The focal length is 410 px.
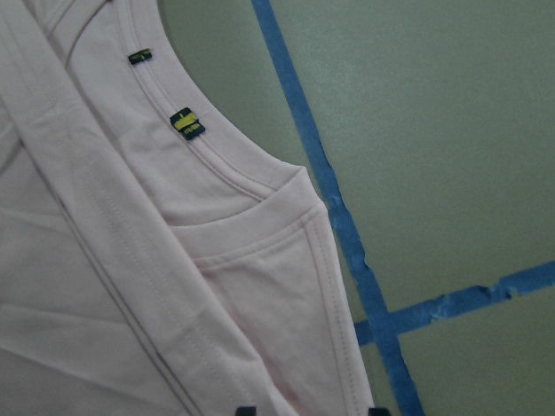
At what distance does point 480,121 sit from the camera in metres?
0.210

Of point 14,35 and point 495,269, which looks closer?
point 495,269

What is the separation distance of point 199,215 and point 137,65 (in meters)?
0.093

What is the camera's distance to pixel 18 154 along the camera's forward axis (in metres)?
0.206

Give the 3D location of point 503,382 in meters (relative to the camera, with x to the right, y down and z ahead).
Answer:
(0.095, 0.073, 0.172)

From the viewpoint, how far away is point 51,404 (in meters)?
0.171

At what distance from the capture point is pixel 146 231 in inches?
7.52

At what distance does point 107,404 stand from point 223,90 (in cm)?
15.7

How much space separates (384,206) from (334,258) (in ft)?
0.118

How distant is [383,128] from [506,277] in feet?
0.298

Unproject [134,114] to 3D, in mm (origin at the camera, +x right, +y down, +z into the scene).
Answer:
(-74, -48, 212)

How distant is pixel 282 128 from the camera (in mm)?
210

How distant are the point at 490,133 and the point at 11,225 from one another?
9.42 inches

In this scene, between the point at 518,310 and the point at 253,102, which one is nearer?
the point at 518,310

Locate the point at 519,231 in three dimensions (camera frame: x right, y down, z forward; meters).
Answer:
(0.113, 0.011, 0.192)

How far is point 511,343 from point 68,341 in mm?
191

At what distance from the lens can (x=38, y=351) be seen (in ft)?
0.581

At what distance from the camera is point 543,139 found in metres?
0.206

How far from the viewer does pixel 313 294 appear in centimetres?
18.3

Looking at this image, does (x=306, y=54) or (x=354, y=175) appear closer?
(x=354, y=175)

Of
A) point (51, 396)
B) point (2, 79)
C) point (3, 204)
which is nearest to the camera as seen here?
point (51, 396)

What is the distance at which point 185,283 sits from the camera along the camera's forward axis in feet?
0.601

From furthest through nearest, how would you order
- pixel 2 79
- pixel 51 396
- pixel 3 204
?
pixel 2 79, pixel 3 204, pixel 51 396
